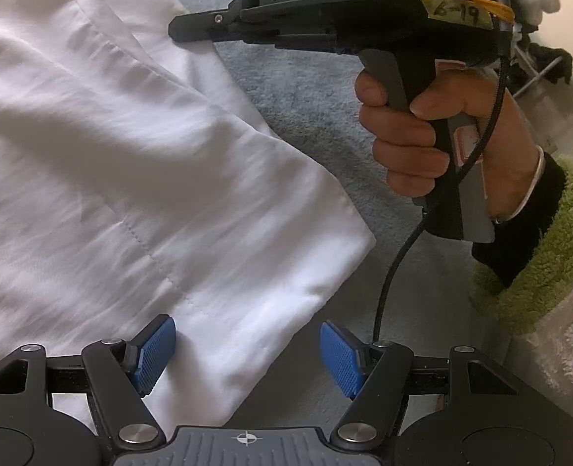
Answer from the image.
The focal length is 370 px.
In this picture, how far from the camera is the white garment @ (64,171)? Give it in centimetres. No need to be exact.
The white garment @ (64,171) sits about 14 cm away.
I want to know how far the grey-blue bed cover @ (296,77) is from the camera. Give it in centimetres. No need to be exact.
I'd say 27 cm.
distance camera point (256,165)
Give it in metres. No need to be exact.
The camera is 0.20 m from point (256,165).
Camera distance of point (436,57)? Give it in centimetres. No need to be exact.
Estimated at 14 cm.
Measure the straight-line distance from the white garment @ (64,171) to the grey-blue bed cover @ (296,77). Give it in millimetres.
191 mm or so.
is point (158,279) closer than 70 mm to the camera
No.
